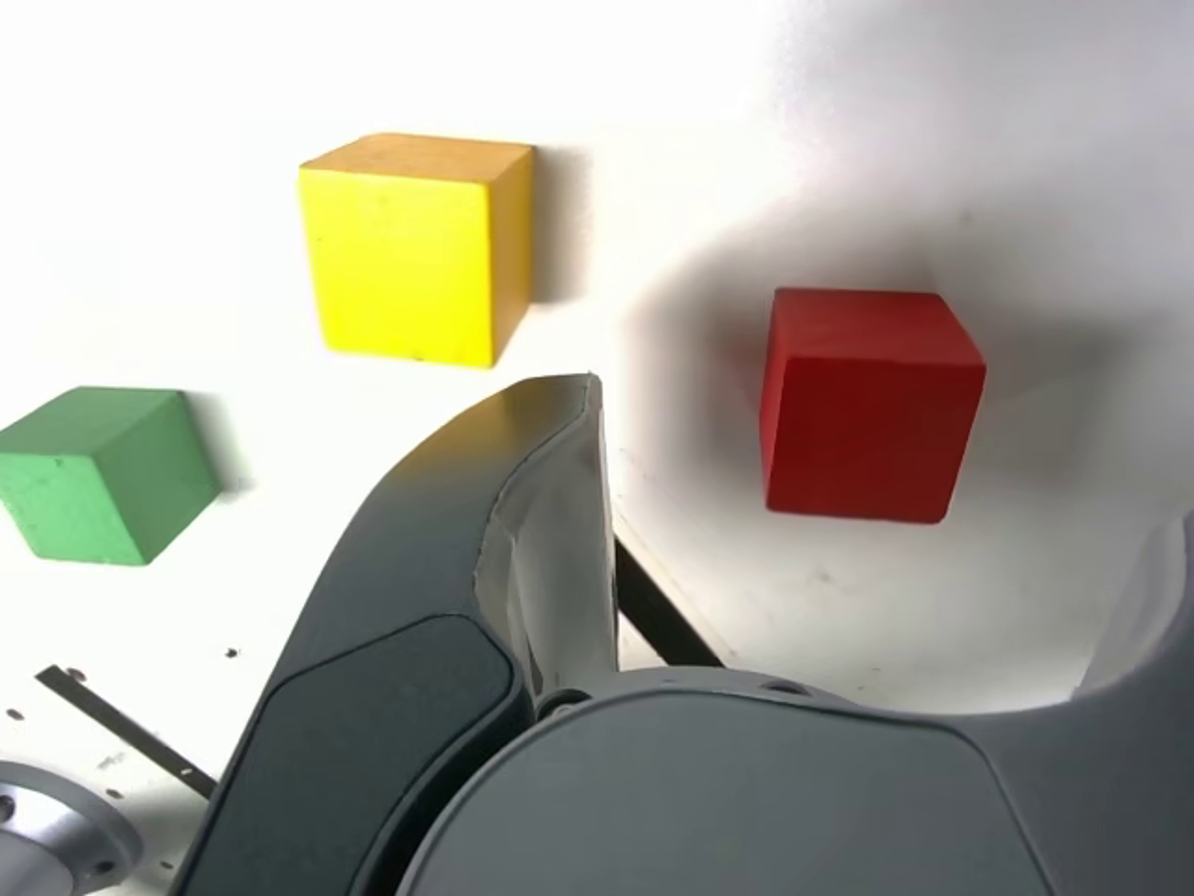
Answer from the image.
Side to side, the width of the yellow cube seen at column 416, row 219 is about 5 centimetres.
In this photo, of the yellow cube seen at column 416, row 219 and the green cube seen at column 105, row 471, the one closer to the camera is the yellow cube.
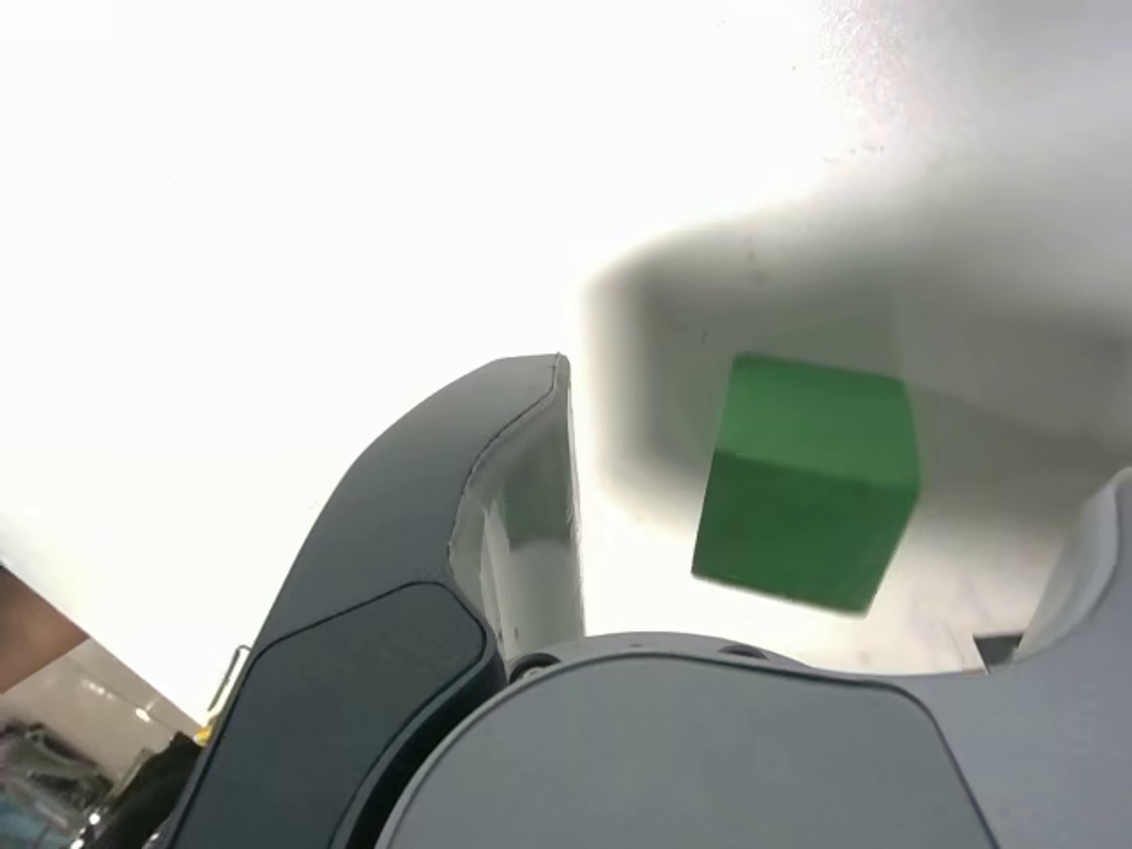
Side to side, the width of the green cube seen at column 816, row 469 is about 4 centimetres.
